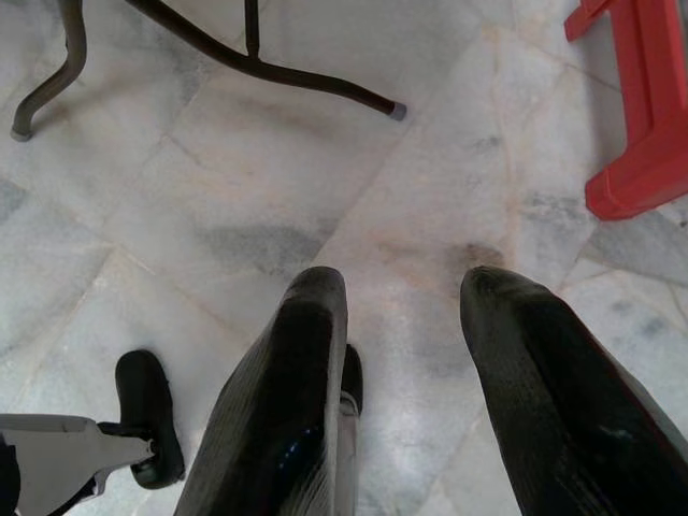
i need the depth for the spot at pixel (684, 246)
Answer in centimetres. Roughly 63.8 cm from the viewpoint.
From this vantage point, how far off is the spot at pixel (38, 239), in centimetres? The spot at pixel (38, 239) sits about 69.2 cm away.
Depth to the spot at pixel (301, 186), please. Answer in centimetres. Somewhere near 67.6 cm.
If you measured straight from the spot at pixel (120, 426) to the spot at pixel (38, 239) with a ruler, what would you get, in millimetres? Somewhere around 354 mm.
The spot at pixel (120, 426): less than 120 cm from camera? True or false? True.
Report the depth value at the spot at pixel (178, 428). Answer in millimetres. Roughly 635 mm from the viewpoint.
